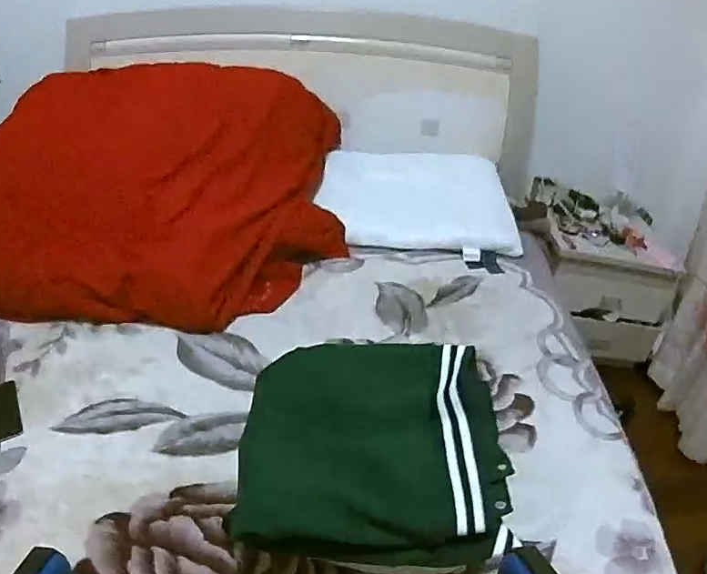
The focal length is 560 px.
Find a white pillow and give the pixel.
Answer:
[418,216]

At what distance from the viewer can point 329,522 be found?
0.562m

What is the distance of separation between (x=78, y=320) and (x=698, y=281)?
5.760 feet

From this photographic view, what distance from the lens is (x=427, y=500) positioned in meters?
0.566

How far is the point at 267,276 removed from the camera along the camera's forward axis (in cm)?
117.4

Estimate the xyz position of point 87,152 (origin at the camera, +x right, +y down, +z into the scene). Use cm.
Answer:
(-56.6, -31.8, 110.8)

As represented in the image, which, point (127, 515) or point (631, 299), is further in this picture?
point (631, 299)

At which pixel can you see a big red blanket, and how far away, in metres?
[142,201], 1.079 metres

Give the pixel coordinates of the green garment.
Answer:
(368,453)

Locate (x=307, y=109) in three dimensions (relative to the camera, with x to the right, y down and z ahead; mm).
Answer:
(-108, -462, 1392)

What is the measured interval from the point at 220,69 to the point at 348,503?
3.699ft

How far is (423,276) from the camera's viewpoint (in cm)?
129.9

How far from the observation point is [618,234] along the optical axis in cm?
164.3

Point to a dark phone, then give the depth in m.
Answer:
(1, 411), 0.830 m

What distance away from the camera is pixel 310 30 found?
1.463 m

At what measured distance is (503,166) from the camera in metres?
1.692

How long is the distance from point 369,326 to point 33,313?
0.706 metres

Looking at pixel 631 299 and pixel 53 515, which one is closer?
pixel 53 515

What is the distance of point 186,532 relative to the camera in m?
0.682

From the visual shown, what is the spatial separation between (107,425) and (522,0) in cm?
156.4

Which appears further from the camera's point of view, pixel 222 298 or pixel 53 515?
pixel 222 298
